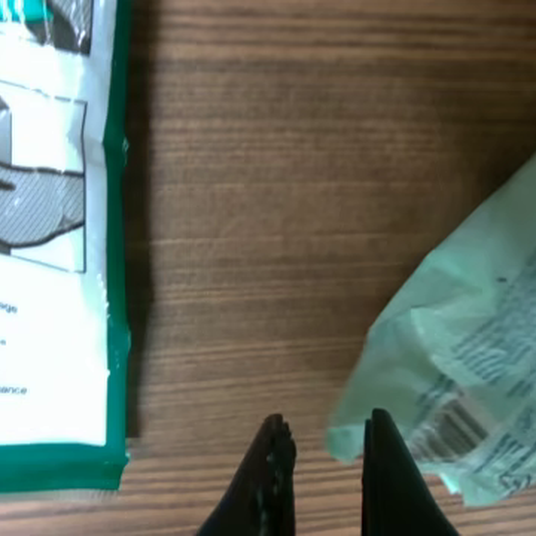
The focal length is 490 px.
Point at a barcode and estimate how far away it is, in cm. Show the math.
Position in the image: (450, 436)
Edge pixels: (431, 417), (465, 456)
Span in pixels = √((465 - 431)² + (456 - 417)²) = 52 px
Actual span ≈ 1.5 cm
Distance from the camera = focal length × actual span / span in pixels = 490 × 1.5 / 52 = 14.1 cm
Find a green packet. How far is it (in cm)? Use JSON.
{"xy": [506, 332], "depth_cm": 12.8}
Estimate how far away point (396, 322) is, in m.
0.139
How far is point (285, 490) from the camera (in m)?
0.071
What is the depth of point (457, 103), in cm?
12.9
